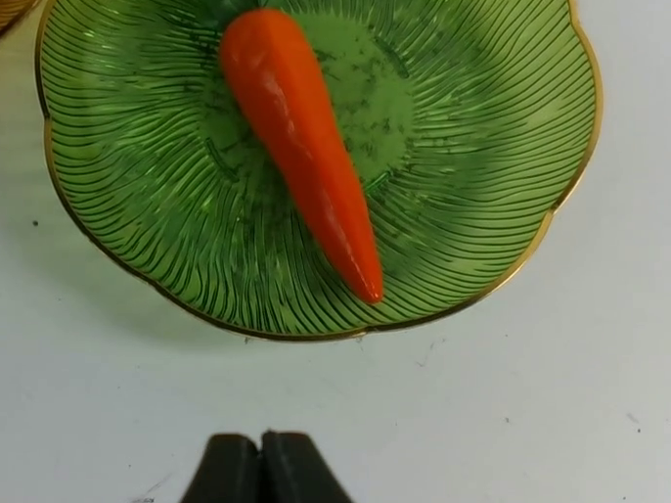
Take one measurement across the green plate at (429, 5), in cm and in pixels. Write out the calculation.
True span ≈ 23.7 cm
Edges: (47, 120), (599, 120)
Span in pixels = 599 − 47 = 552 px
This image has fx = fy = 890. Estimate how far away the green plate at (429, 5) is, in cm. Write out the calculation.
Distance from the camera = focal length × true span / span in pixels = 890 × 23.7 / 552 = 38.2 cm
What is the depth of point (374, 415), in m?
0.390
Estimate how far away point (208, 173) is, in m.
0.397
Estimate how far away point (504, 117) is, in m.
0.398
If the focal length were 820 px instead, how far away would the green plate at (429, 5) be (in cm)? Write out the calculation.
Distance from the camera = focal length × true span / span in pixels = 820 × 23.7 / 552 = 35.2 cm
